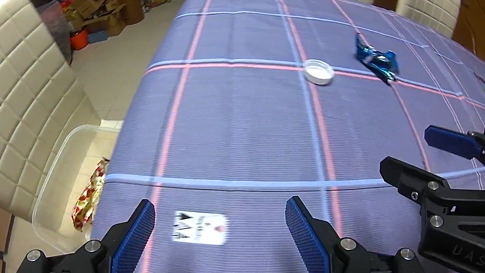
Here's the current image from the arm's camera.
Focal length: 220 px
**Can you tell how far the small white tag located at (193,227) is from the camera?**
0.172 m

